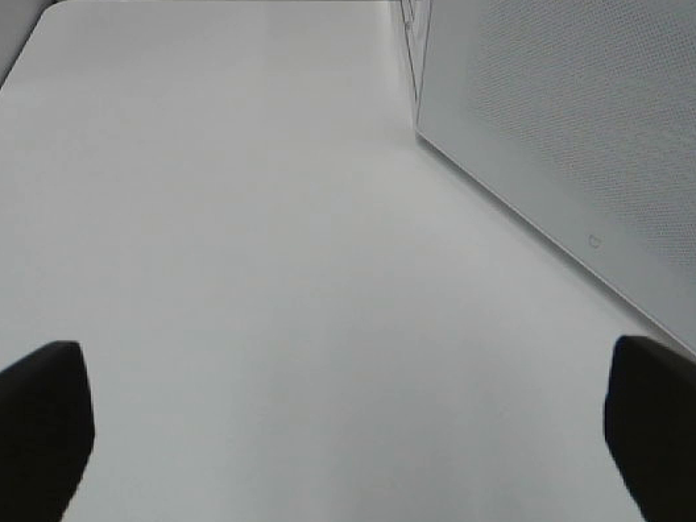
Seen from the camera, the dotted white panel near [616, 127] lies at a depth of 35.5 cm.
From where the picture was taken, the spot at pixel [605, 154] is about 37.0 cm away.
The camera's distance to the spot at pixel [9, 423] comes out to 9.6 cm.
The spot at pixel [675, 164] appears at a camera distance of 33.5 cm.
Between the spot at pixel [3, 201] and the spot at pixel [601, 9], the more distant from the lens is the spot at pixel [3, 201].
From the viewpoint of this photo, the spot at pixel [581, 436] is 37.1 cm away.
